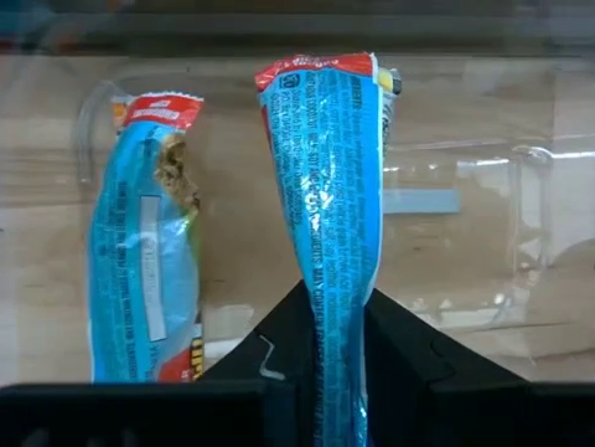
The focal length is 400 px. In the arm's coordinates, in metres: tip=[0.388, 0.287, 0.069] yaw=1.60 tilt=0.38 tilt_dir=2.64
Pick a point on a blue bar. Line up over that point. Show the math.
Blue bar: pixel (339, 329)
Going straight down, the gripper lands at: (298, 272)
Error right in the picture: about -0.005 m (as if seen from straight overhead; perspective puts the point's pixel right of the landing spot)
Error up in the picture: about -0.003 m
Picture right, in the arm's axes = (cos(yaw), sin(yaw)) = (cos(1.60), sin(1.60)) = (-0.029, 1.000)
Picture up, in the arm's axes = (-sin(yaw), cos(yaw)) = (-1.000, -0.029)
Move = error right * picture right + error up * picture up = -0.005 * (-0.029, 1.000) + (-0.003) * (-1.000, -0.029) = (0.003, -0.005) m
Goal = tip + move = (0.388, 0.287) + (0.003, -0.005) = (0.391, 0.282) m
Distance to move = sqrt(0.003^2 + (-0.005)^2) = 0.006 m
Lined up before the move (within 0.02 m)? 0.006 < 0.02, so yes
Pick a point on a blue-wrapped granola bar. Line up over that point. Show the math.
Blue-wrapped granola bar: pixel (330, 174)
Going straight down, the gripper lands at: (298, 272)
Error right in the picture: about -0.006 m (as if seen from straight overhead; perspective puts the point's pixel right of the landing spot)
Error up in the picture: about 0.031 m
Picture right, in the arm's axes = (cos(yaw), sin(yaw)) = (cos(1.60), sin(1.60)) = (-0.029, 1.000)
Picture up, in the arm's axes = (-sin(yaw), cos(yaw)) = (-1.000, -0.029)
Move = error right * picture right + error up * picture up = -0.006 * (-0.029, 1.000) + 0.031 * (-1.000, -0.029) = (-0.031, -0.007) m
Goal = tip + move = (0.388, 0.287) + (-0.031, -0.007) = (0.357, 0.280) m
Distance to move = sqrt((-0.031)^2 + (-0.007)^2) = 0.032 m
Lined up before the move (within 0.02 m)? 0.032 >= 0.02, so no
